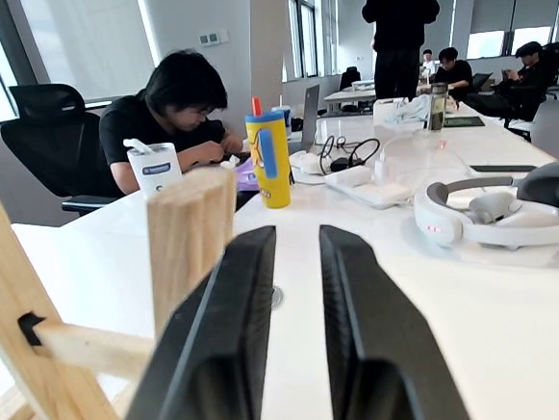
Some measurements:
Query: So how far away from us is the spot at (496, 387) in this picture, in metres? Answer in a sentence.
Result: Relative to the camera, the spot at (496, 387) sits at a depth of 0.236 metres.
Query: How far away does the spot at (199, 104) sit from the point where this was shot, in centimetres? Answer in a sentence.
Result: The spot at (199, 104) sits 104.8 centimetres from the camera.
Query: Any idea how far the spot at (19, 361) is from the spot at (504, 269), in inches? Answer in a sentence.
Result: The spot at (19, 361) and the spot at (504, 269) are 19.4 inches apart.
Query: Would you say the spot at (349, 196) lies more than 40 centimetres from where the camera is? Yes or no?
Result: yes
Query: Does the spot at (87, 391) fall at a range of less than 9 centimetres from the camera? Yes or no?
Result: no
